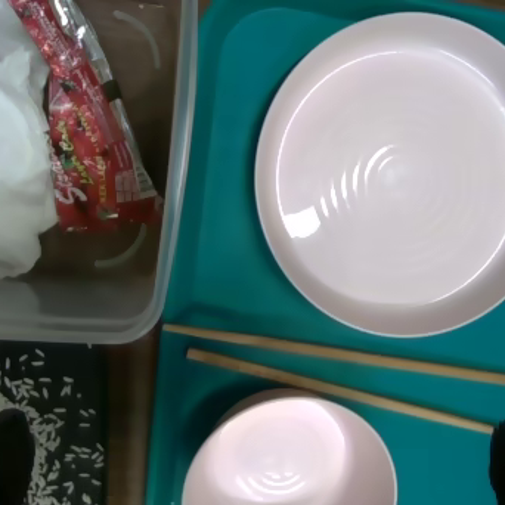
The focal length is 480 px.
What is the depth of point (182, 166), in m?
0.195
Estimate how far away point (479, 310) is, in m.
0.299
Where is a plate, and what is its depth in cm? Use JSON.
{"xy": [408, 152], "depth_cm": 29.6}
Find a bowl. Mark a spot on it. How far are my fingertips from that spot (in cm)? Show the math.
Where the fingertips would meet: pixel (259, 437), depth ≈ 9.5 cm
Bowl: pixel (290, 471), depth ≈ 30.7 cm
Forward = object depth − fingertip depth = 30.7 − 9.5 = 21.2 cm
Right of the fingertips ≈ 1.8 cm
Down from the fingertips ≈ 9.7 cm
Total distance = √(forward² + right² + down²) = √(21.2² + 1.8² + 9.7²) = 23.4 cm
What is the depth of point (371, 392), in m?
0.313
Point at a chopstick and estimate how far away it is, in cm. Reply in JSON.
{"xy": [428, 368], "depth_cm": 31.3}
